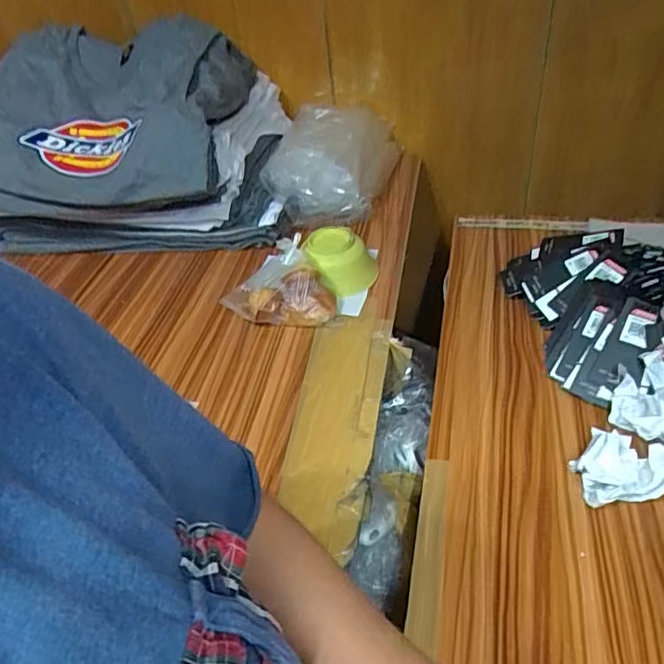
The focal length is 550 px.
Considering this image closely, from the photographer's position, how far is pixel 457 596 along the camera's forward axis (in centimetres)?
51.6

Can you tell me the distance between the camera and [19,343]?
18.6cm

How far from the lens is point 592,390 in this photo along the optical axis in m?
0.637

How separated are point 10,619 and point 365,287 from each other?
719 millimetres

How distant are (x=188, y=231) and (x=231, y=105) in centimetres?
22.3

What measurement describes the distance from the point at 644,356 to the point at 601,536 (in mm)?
209

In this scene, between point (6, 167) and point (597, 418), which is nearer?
point (597, 418)

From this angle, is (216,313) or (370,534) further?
(216,313)

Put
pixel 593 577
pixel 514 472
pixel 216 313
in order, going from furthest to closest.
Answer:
pixel 216 313 > pixel 514 472 > pixel 593 577

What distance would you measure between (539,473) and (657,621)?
16.2cm

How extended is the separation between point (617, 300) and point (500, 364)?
0.156 meters

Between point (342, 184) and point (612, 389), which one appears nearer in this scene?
point (612, 389)

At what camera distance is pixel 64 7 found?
43.68 inches

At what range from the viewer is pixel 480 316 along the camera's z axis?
795mm

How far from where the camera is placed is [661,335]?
62.4cm

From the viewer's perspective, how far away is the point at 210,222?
936 millimetres

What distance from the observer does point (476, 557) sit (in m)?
0.529

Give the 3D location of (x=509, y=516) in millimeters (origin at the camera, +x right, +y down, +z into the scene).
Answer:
(178, 185, 555)

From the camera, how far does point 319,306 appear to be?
0.791 meters

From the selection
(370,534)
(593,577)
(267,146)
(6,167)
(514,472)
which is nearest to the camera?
(593,577)

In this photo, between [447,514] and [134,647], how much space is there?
0.433m

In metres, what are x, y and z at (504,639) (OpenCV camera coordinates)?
(0.152, 0.270, 0.486)

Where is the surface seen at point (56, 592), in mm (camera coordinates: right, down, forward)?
(-81, 77, 163)
